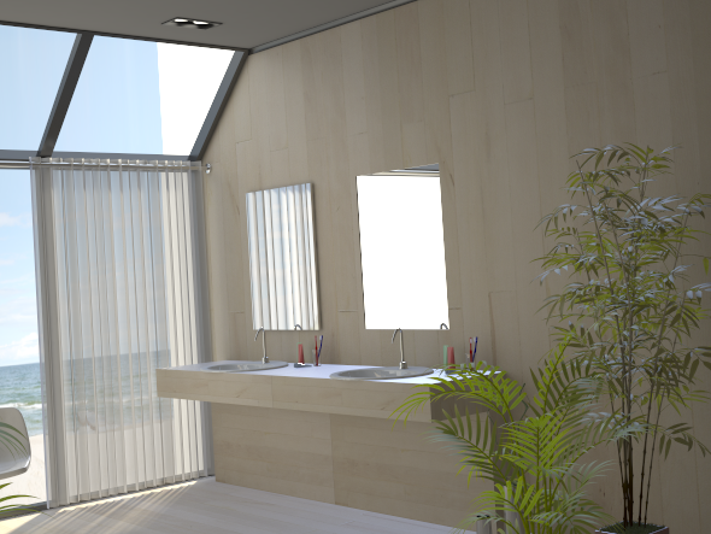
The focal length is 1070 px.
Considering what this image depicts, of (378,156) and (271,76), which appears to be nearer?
(378,156)

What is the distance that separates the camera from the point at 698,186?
4.43m

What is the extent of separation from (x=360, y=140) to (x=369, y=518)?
2.07 metres

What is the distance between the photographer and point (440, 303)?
18.3ft

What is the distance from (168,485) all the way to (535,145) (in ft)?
11.3

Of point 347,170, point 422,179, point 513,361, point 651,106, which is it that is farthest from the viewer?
point 347,170

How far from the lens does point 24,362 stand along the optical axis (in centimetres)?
1623

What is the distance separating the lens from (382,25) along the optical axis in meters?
5.81

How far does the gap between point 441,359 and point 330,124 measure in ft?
5.09

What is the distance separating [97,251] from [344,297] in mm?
1598

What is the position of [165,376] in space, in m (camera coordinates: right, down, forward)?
(-1.18, 0.68, 6.64)

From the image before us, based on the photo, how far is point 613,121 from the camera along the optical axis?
4722 millimetres

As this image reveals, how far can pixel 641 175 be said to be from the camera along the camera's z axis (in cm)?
463

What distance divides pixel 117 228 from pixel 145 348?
78 centimetres

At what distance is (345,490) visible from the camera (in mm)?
6005

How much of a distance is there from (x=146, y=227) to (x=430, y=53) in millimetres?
2306

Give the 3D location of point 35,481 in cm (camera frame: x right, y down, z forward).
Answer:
(-485, 324, 1625)

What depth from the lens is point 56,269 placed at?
6.37 m

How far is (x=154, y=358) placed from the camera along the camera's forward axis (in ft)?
22.3

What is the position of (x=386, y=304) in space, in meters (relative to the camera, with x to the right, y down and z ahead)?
(0.17, 0.20, 5.89)

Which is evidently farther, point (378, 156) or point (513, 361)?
point (378, 156)

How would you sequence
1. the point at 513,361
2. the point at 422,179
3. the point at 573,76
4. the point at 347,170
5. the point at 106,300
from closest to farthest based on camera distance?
1. the point at 573,76
2. the point at 513,361
3. the point at 422,179
4. the point at 347,170
5. the point at 106,300
